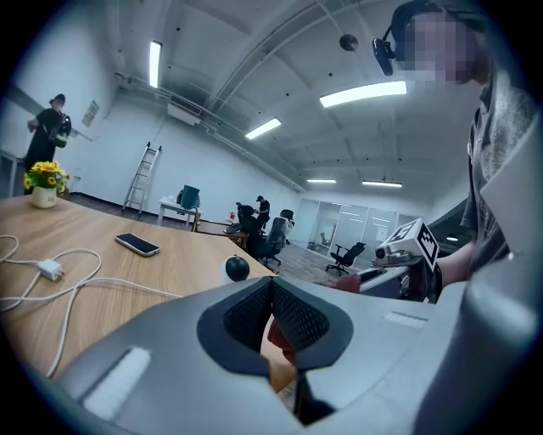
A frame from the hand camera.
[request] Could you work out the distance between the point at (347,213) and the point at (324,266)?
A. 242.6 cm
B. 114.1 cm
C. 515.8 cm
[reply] A. 242.6 cm
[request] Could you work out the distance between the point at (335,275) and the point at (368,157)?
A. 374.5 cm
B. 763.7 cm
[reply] A. 374.5 cm
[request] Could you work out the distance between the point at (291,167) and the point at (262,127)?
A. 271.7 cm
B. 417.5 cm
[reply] A. 271.7 cm
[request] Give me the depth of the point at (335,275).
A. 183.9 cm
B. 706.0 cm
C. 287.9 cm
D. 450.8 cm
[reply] C. 287.9 cm
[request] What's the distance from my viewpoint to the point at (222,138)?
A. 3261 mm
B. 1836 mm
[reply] A. 3261 mm
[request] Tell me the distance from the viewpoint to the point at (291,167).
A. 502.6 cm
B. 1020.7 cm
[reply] A. 502.6 cm
